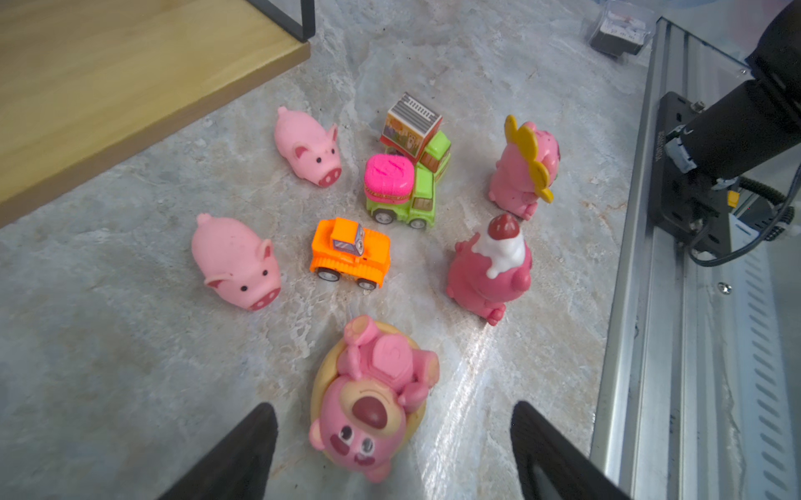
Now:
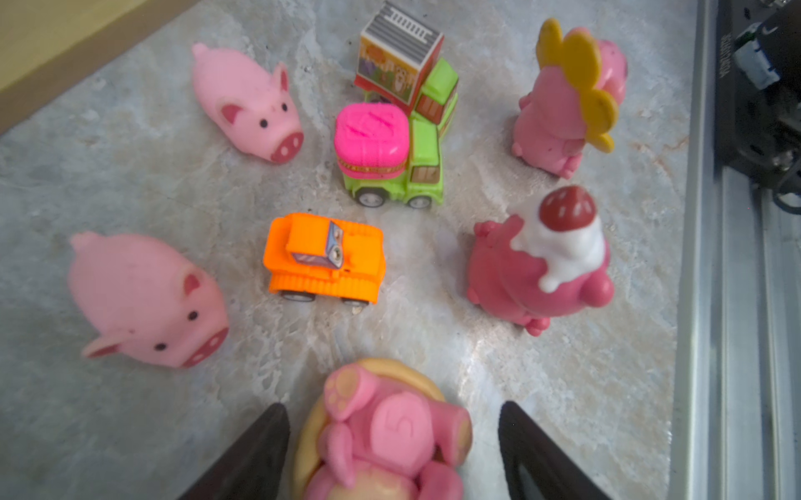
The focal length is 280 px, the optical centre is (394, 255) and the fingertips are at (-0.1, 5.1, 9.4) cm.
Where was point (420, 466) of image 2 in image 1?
[402, 384]
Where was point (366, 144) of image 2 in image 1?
[385, 179]
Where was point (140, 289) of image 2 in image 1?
[238, 250]
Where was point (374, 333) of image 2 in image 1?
[377, 309]
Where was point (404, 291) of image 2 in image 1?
[401, 283]
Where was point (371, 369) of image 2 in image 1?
[375, 326]
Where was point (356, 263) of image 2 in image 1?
[372, 253]
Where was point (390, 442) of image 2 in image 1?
[384, 360]
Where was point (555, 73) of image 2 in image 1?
[514, 148]
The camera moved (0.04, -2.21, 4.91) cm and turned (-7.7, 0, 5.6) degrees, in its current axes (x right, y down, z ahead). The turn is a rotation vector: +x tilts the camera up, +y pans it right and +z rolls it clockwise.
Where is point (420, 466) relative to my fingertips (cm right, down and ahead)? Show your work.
Match in image 1: (402, 384)
Lens distortion: small
With the camera's turn undone = (402, 384) rotated by (7.7, 0, -5.6) degrees = (412, 340)
Parallax in y = 340 - 466 = -126 px
Pixels from centre = 340 - 255 = 85 px
Depth = (focal length * move down - pixels from centre * move ahead) / parallax = (280 * (-2.21) - 85 * 4.91) / (-126) = (-618.8 - 417.35) / (-126) = -1036.15 / (-126) = 8.2 cm
Right of the camera ≈ 0.8 cm
Down from the camera ≈ 5.8 cm
Offset = (right, down, depth) - fingertips = (0.8, 5.8, 8.2) - (-0.1, 5.1, 9.4) = (0.9, 0.7, -1.2) cm
Is that point where the fingertips would close? yes
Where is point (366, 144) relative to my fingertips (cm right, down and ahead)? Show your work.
Match in image 1: (385, 179)
Lens distortion: small
With the camera's turn undone = (385, 179) rotated by (7.7, 0, -5.6) degrees = (375, 138)
Parallax in x = 375 - 366 = 9 px, too small to triangulate
Depth ≈ 10.4 cm
Right of the camera ≈ -1.0 cm
Down from the camera ≈ -3.9 cm
Offset = (right, down, depth) - fingertips = (-1.0, -3.9, 10.4) - (-0.1, 5.1, 9.4) = (-0.9, -9.0, 1.0) cm
Is that point where the fingertips would close? no
